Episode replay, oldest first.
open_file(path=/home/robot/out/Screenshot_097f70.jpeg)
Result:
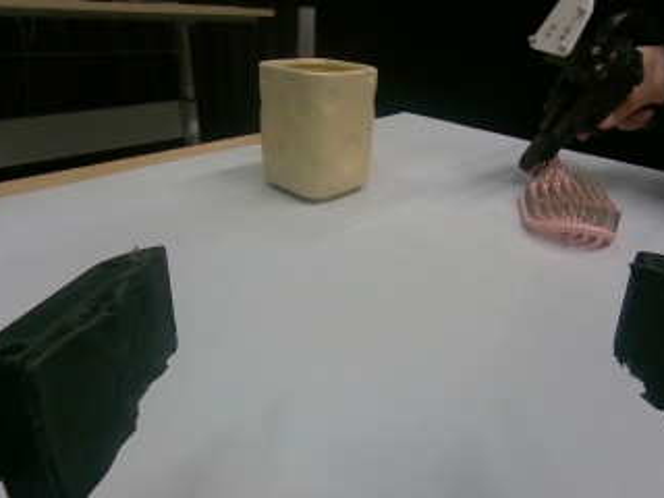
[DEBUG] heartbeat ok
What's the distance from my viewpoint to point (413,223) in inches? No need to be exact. 15 inches
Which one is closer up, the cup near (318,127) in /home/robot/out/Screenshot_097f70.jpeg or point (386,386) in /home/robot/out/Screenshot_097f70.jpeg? point (386,386) in /home/robot/out/Screenshot_097f70.jpeg
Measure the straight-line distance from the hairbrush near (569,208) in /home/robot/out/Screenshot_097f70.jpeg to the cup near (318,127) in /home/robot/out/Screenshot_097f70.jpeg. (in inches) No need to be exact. 8 inches
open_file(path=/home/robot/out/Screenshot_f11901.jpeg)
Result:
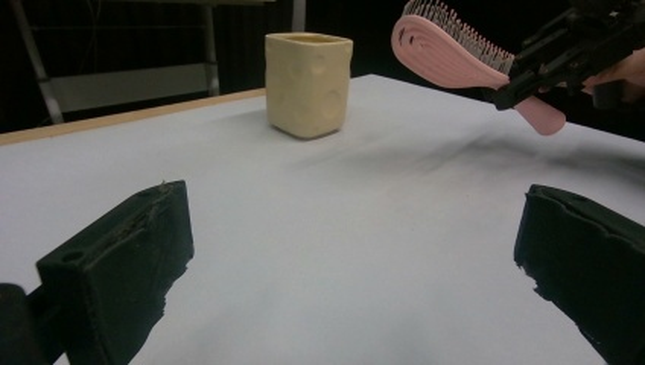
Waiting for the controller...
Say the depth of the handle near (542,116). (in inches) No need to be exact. 14 inches
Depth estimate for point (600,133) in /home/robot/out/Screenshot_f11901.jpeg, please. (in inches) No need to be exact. 20 inches
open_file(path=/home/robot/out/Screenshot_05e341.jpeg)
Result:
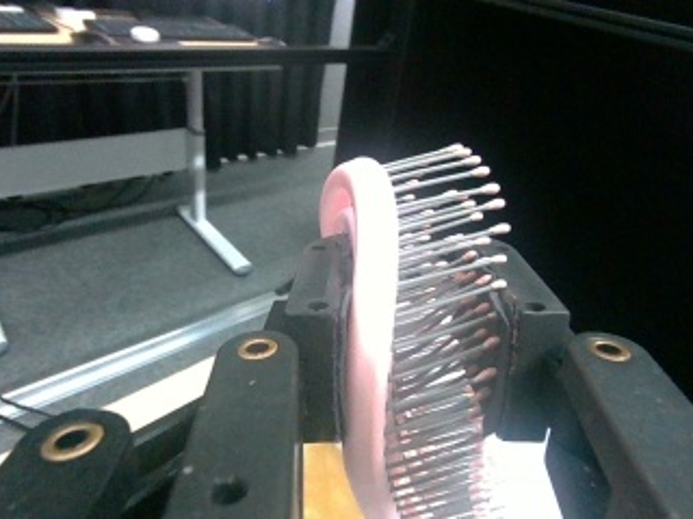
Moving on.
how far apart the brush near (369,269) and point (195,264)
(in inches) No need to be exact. 67 inches
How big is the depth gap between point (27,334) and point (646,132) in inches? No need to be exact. 14 inches
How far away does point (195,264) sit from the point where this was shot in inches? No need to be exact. 67 inches
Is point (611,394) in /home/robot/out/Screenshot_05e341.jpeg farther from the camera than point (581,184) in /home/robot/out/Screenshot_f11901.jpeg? no
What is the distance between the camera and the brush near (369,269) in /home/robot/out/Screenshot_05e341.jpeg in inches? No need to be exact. 3 inches
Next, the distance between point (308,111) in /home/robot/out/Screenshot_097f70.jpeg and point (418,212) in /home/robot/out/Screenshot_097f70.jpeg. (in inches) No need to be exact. 5 inches
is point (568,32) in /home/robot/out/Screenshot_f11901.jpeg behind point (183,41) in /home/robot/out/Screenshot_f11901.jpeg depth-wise no
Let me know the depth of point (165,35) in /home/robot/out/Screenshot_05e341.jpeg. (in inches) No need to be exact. 47 inches
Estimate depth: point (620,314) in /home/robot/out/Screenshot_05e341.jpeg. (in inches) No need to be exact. 43 inches
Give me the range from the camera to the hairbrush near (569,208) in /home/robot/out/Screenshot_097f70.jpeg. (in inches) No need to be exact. 14 inches
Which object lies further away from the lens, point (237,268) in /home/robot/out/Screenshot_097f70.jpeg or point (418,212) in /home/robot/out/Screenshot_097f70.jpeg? point (418,212) in /home/robot/out/Screenshot_097f70.jpeg
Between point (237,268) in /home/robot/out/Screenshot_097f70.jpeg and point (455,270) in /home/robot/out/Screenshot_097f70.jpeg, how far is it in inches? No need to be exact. 6 inches
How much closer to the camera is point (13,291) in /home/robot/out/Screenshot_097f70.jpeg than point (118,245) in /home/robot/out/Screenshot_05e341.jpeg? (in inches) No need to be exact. 57 inches
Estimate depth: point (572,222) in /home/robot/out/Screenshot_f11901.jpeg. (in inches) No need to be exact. 3 inches
